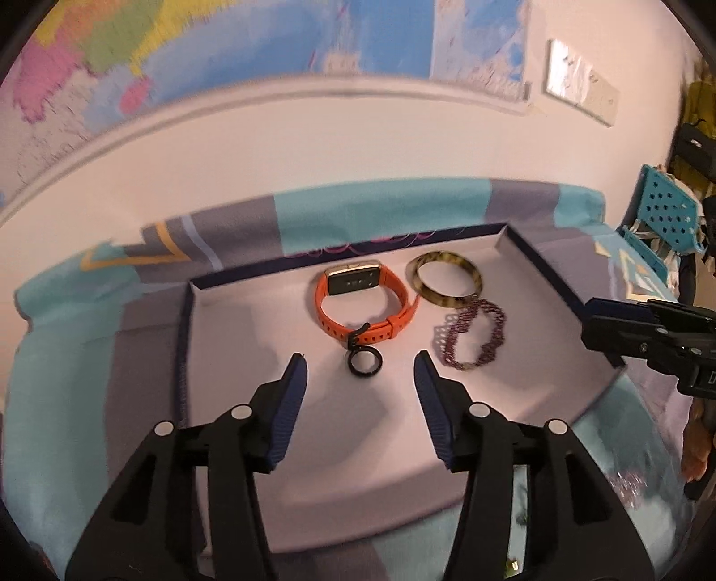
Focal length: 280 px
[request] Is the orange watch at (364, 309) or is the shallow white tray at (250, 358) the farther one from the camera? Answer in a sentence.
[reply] Between the orange watch at (364, 309) and the shallow white tray at (250, 358), the object deeper in the scene is the orange watch.
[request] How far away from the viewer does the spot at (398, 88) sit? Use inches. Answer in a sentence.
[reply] Looking through the camera, the spot at (398, 88) is about 8.1 inches away.
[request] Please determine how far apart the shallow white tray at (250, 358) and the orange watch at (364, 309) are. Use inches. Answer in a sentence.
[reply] Measured in 3D, the distance from the shallow white tray at (250, 358) to the orange watch at (364, 309) is 3.5 inches.
